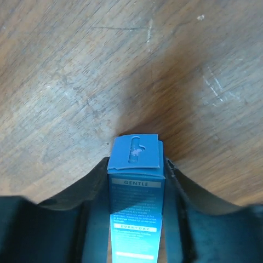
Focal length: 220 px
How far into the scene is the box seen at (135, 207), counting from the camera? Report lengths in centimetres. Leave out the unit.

12.4

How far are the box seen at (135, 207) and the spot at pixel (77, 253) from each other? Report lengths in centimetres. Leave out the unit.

6.0

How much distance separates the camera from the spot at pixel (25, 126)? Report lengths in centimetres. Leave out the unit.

15.9

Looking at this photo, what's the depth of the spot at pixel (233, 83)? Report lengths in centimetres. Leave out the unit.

12.0

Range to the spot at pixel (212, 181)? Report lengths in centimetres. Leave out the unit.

15.4

